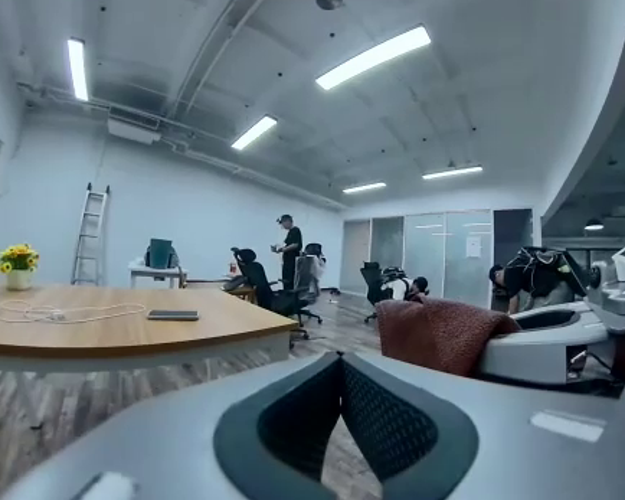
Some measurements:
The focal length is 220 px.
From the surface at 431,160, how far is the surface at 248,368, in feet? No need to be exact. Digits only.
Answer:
19
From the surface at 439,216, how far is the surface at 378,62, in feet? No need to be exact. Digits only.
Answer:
14
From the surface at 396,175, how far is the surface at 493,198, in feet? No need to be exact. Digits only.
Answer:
9
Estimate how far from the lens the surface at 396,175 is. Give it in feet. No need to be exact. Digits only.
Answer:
19
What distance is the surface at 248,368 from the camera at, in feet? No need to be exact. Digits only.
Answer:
6
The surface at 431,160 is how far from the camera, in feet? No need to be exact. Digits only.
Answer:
16
